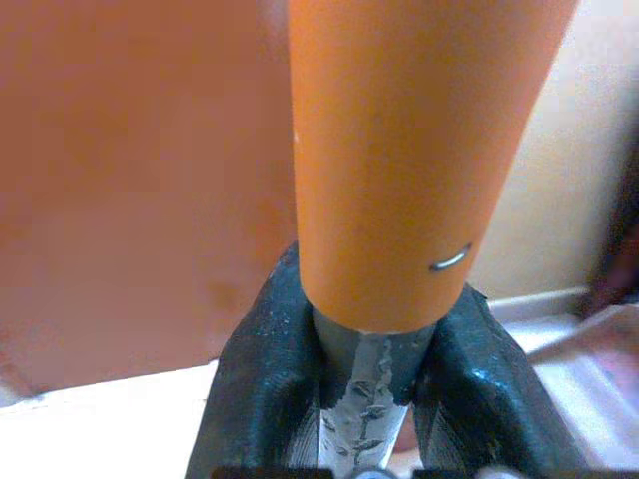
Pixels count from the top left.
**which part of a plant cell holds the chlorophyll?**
the chloroplast

**Tell me the distance from the viewpoint to point (547, 294). Give it in centimetres. Roughly is fine. Leave out the unit.**
93

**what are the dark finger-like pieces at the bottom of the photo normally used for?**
gripping and holding things

**Any idea how far point (583, 243) is from the point at (365, 383) (centimetres)? Roughly is fine. Leave out the unit.**
96

**How far from the camera would you say the point at (365, 383) is (centimetres)? Roughly is fine. Leave out the unit.**
7

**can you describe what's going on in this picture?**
a smooth orange cylinder-like object with a small curved mark near its end fills the top middle, close to the camera. below it are dark, shiny gripper-like pieces around a grey strip with a rough pattern. the background is blurry, with a reddish-brown panel on the left, a pale wall and a bright floor.

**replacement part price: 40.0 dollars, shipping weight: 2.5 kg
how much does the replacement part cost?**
40.0 dollars

